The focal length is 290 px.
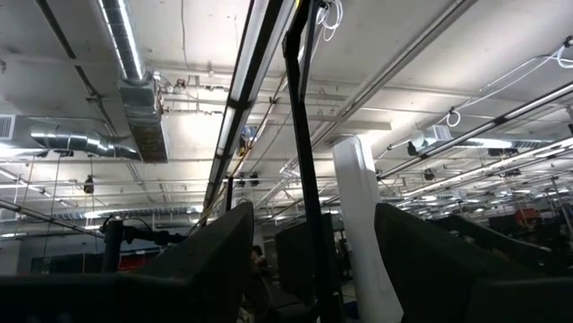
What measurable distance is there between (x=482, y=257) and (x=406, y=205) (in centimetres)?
379.6

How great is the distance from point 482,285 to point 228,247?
0.187 ft

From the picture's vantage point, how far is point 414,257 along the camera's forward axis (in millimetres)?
78

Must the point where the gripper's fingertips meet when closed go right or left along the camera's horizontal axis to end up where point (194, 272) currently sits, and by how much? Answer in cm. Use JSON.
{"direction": "left", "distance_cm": 2.9}

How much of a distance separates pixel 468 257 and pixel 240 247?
5.9 cm

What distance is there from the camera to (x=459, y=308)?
0.061m

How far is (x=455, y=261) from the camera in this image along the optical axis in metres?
0.063

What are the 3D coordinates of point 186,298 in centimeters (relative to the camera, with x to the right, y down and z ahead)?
(-1.9, 2.5, 5.4)

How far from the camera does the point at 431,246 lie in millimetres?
72

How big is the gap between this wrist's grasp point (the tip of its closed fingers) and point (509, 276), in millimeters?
63

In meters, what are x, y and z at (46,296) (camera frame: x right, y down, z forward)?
(-0.030, 0.017, 0.036)

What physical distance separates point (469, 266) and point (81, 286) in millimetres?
69

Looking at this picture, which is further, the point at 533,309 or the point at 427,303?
the point at 427,303

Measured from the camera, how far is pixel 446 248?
6.9 cm

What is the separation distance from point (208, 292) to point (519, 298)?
58 mm

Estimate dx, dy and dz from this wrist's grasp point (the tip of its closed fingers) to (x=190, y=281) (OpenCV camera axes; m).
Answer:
(-0.029, 0.004, -0.053)

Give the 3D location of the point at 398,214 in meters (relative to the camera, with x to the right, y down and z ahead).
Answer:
(0.034, 0.016, 0.090)

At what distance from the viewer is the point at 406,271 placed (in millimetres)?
83

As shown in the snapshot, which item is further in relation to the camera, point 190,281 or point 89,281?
point 190,281

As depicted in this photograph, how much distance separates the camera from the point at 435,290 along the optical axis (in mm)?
69

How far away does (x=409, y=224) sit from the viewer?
85mm

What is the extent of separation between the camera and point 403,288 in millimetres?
84
